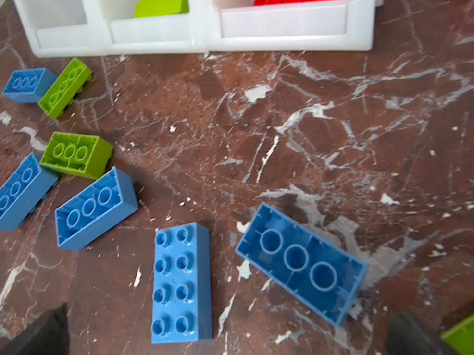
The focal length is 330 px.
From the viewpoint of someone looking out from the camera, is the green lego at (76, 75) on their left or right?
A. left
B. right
A

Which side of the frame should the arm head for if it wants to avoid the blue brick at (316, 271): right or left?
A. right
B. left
B

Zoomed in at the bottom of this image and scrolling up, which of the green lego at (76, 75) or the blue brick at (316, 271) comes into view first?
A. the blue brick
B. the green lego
A

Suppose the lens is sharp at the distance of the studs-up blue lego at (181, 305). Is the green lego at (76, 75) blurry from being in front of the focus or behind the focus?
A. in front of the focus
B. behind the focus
B

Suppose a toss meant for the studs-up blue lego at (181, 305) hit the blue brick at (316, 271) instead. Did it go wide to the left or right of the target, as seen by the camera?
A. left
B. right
B

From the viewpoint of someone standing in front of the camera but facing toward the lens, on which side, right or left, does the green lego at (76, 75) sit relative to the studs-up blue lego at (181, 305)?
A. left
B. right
B

